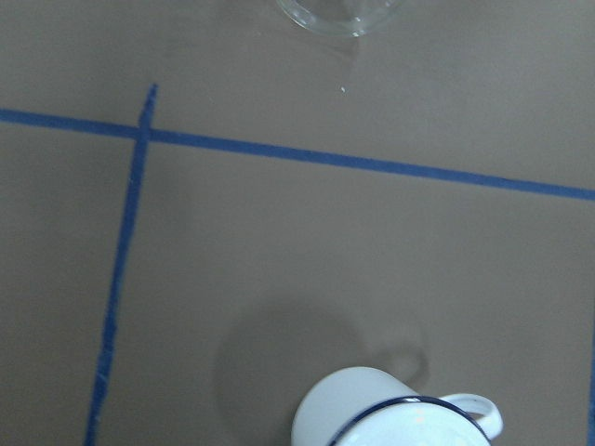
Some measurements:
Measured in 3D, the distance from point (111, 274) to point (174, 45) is 0.18 metres.
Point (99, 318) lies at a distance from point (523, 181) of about 0.36 metres.
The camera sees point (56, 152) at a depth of 0.31 metres.
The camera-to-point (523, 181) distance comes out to 0.37 metres.
